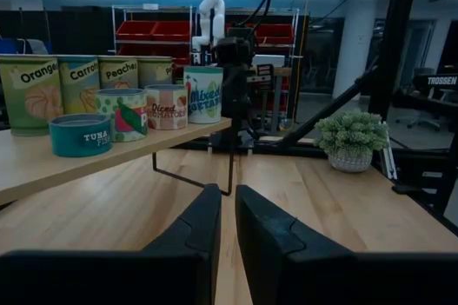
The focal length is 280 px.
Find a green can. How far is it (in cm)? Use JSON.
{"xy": [29, 78], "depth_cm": 33.8}
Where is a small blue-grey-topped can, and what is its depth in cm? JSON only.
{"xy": [80, 130], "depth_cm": 28.7}
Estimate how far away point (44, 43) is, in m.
3.527
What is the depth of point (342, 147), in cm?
61.1
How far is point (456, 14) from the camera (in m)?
3.938
